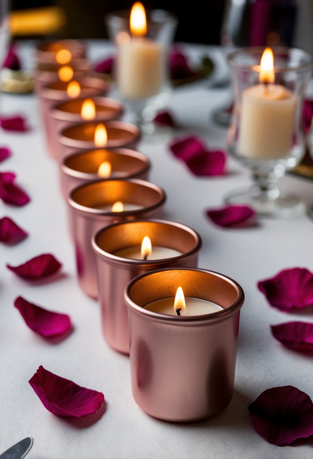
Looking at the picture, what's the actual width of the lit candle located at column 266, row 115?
It's about 0.039 m across.
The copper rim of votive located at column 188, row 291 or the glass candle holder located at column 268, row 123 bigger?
The glass candle holder, by longest dimension.
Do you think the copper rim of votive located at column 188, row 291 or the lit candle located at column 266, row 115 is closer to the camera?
The nearer one is the copper rim of votive.
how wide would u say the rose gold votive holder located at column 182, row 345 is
0.052 m, roughly.
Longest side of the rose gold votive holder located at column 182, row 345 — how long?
0.075 m end to end.
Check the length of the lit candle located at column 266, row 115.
Maybe 0.082 m.
